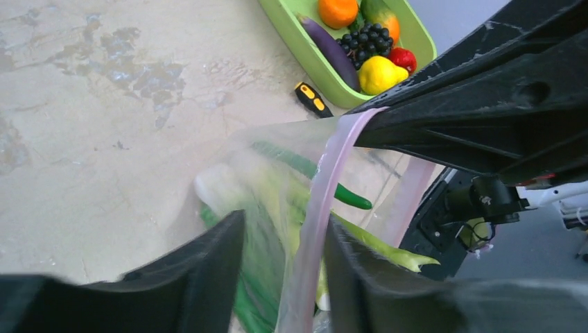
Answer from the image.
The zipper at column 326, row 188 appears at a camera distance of 12.9 cm.
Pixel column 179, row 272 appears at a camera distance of 7.5 cm.
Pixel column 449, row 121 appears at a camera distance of 12.7 cm.
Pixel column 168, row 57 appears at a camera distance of 46.6 cm.
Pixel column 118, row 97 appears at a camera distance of 42.1 cm.
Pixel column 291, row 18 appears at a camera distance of 47.9 cm.
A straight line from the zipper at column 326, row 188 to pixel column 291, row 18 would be 43.0 cm long.
